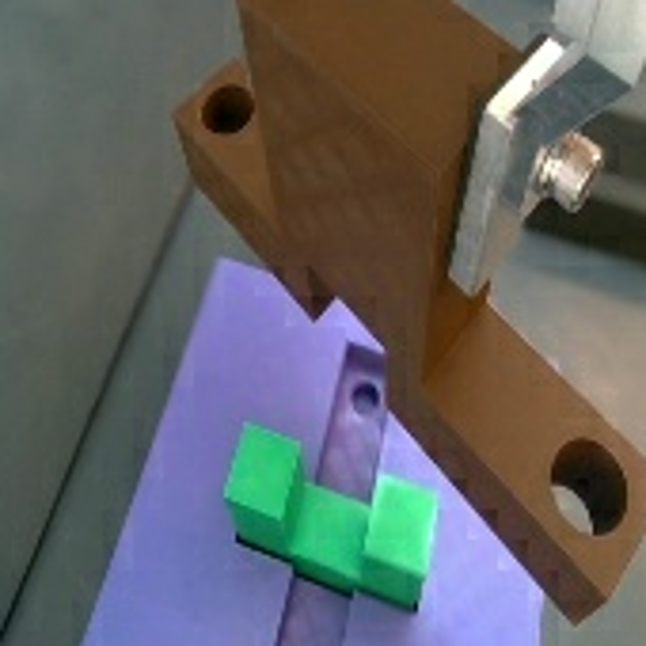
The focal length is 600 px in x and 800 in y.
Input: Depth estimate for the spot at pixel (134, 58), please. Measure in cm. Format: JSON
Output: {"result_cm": 46.9}
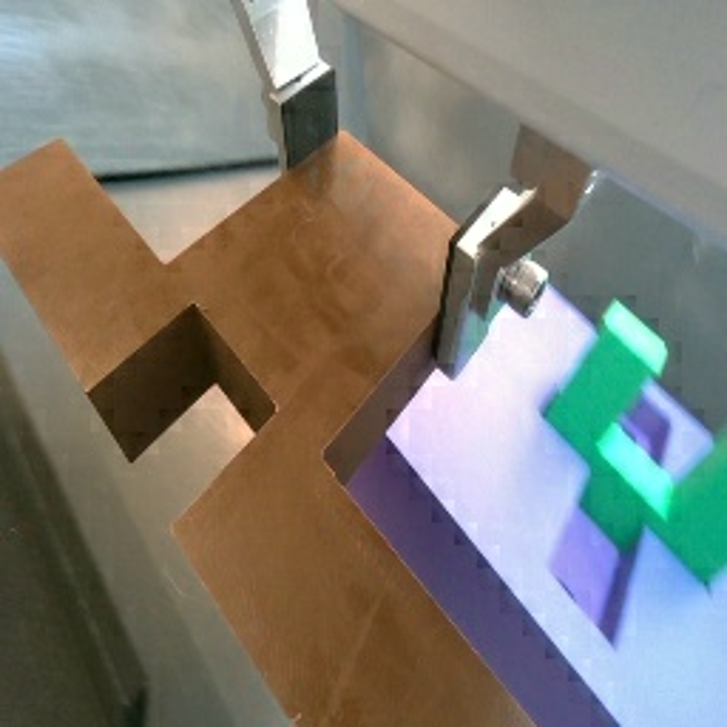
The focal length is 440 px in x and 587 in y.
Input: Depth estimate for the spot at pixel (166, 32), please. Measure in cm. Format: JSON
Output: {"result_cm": 35.7}
